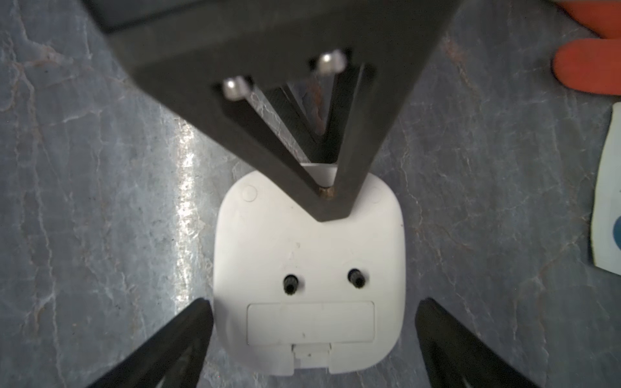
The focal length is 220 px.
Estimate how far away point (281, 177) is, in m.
0.07
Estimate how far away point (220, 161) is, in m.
0.14
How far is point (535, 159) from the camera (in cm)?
15.0
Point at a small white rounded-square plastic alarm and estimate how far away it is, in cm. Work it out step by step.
Location: (322, 318)
Endpoints: (213, 272), (405, 276)
Size in pixels = sqrt((405 - 213)^2 + (276 - 272)^2) = 192 px
Real size ≈ 8.6 cm
Distance = focal length * real size / size in pixels = 220 * 8.6 / 192 = 9.9 cm
